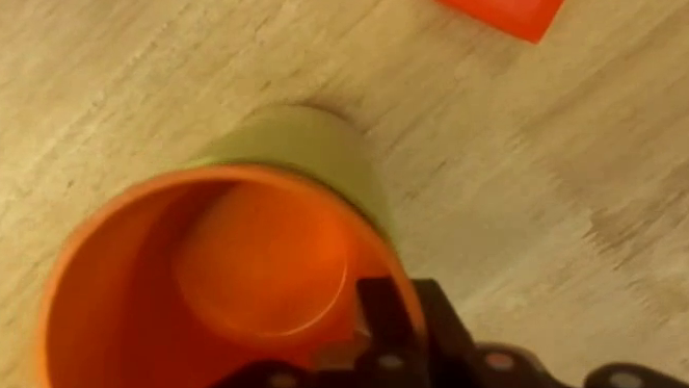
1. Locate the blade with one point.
No blade visible.
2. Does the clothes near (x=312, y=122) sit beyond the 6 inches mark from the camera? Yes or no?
Not visible.
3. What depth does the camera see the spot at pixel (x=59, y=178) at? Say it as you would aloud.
Ten inches.
